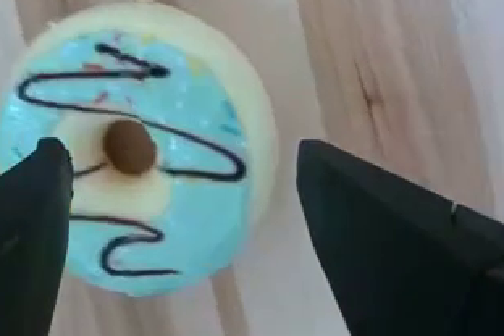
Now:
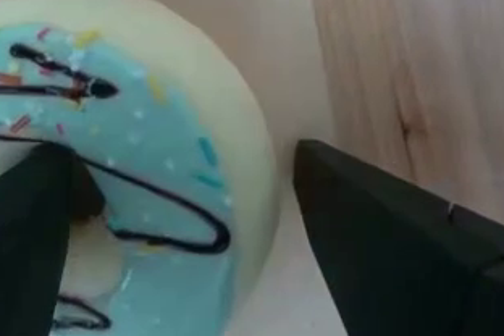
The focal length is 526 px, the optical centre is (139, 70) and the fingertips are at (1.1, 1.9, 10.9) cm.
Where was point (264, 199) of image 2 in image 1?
[268, 143]
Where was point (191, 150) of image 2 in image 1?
[218, 109]
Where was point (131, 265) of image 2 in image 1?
[176, 193]
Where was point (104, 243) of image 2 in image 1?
[157, 180]
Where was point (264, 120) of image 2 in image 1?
[266, 93]
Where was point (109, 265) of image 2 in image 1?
[160, 195]
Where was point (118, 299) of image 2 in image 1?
[168, 218]
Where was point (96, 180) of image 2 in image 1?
[152, 135]
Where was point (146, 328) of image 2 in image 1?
[188, 237]
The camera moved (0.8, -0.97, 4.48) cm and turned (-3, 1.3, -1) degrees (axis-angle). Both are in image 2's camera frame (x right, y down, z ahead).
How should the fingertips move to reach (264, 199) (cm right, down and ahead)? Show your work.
In image 1: (268, 143)
Lens distortion: small
Corrected for the turn = (268, 143) rotated by (3, -1.3, 1) degrees = (254, 117)
Disparity in y = 117 - 199 = -82 px
Pixels from centre = 117 - 70 = 47 px
Depth = (focal length * move down - pixels from centre * move ahead) / disparity = (526 * (-0.97) - 47 * 4.48) / (-82) = (-510.22 - 210.56) / (-82) = -720.78 / (-82) = 8.8 cm
Right of the camera = (x - centre x) * depth / focal length = (264 - 139) * 8.8 / 526 = 2.1 cm
Down from the camera = (y - centre y) * depth / focal length = (199 - 70) * 8.8 / 526 = 2.2 cm
From the fingertips = (right, down, depth) - fingertips = (2.1, 2.2, 8.8) - (1.1, 1.9, 10.9) = (1.0, 0.3, -2.1) cm
If I closed now, would that point be between the fingertips? yes
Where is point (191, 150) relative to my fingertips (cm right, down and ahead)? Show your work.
In image 1: (218, 109)
Lens distortion: small
Corrected for the turn = (218, 109) rotated by (3, -1.3, 1) degrees = (205, 83)
Disparity in y = 83 - 150 = -67 px
Pixels from centre = 83 - 70 = 13 px
Depth = (focal length * move down - pixels from centre * move ahead) / disparity = (526 * (-0.97) - 13 * 4.48) / (-67) = (-510.22 - 58.24) / (-67) = -568.46 / (-67) = 8.5 cm
Right of the camera = (x - centre x) * depth / focal length = (191 - 139) * 8.5 / 526 = 0.8 cm
Down from the camera = (y - centre y) * depth / focal length = (150 - 70) * 8.5 / 526 = 1.3 cm
From the fingertips = (right, down, depth) - fingertips = (0.8, 1.3, 8.5) - (1.1, 1.9, 10.9) = (-0.3, -0.6, -2.4) cm
If I closed now, would that point be between the fingertips? maybe
